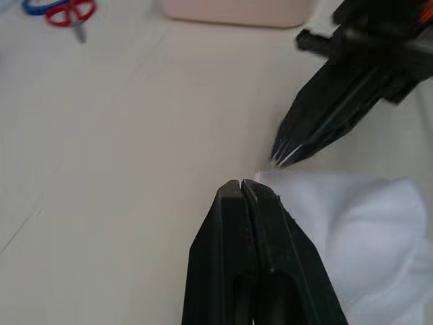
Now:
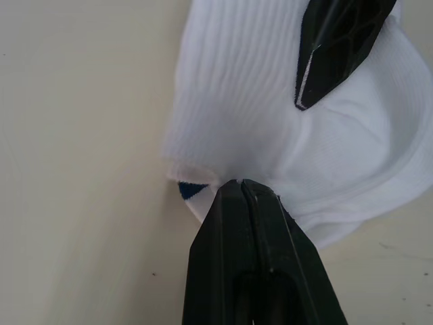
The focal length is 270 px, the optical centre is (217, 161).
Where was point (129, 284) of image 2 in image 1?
out of view
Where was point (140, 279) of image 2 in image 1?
out of view
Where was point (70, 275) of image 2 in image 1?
out of view
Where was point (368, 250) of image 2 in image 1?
out of view
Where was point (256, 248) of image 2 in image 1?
on the gripper
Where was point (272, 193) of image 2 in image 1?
on the gripper
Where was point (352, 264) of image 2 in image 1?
out of view
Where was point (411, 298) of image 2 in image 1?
out of view
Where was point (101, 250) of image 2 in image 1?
out of view
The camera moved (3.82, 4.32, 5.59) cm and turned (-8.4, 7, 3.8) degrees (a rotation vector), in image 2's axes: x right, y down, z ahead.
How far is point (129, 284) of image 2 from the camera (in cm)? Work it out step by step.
Match in image 1: out of view, so can't triangulate
Depth ≈ 10.2 cm
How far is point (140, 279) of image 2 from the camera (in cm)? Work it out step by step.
Match in image 1: out of view, so can't triangulate
Depth ≈ 10.2 cm
